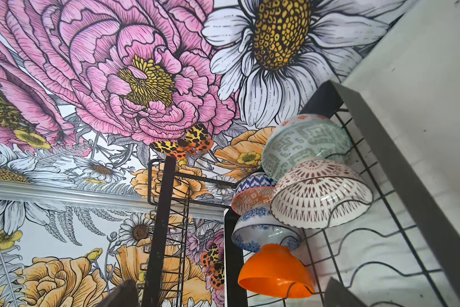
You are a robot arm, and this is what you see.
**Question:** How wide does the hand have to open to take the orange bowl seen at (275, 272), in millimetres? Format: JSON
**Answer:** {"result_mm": 97}

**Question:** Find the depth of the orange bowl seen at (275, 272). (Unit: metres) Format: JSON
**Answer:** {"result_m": 0.259}

